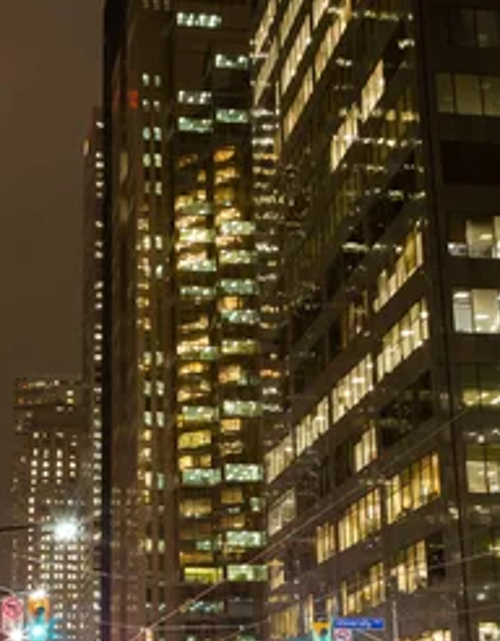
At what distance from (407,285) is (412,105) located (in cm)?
1051

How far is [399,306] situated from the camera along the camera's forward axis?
240ft

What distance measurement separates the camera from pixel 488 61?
243 feet

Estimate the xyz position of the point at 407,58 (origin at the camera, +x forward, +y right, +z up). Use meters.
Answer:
(74.25, 9.17, 15.38)

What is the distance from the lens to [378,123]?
79127mm

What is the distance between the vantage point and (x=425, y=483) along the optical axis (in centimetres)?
6765

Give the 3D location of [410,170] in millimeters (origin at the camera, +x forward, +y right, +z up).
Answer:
(72652, 9212, 8627)

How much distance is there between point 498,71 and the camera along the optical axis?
74043 millimetres

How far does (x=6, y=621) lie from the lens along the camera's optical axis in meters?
29.4

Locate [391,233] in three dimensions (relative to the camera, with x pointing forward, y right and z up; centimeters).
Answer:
(7540, 852, 521)

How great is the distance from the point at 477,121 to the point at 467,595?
27.4m

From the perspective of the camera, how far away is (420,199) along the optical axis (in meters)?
70.5

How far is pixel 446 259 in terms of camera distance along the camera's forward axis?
225 feet

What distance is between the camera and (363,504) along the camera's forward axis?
257 ft

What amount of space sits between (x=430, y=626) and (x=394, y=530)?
747 cm
